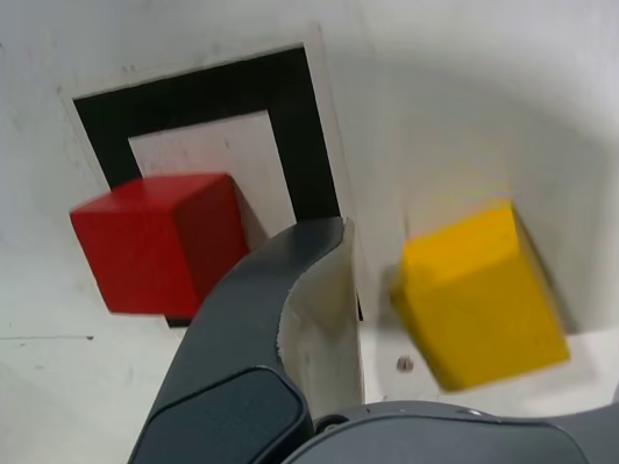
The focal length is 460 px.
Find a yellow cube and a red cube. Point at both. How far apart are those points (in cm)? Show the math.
Yellow cube: pixel (483, 295), depth ~ 13.5 cm
Red cube: pixel (158, 243), depth ~ 14.6 cm
Offset in the image plane ~ 10.2 cm
Depth offset = 14.6 - 13.5 = 1.1 cm
Straight-line distance = sqrt(offset in the image plane**2 + depth offset**2) = sqrt(10.2**2 + 1.1**2) = 10.3 cm
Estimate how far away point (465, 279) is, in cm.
13.4
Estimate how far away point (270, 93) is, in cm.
15.6
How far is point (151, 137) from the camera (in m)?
0.174
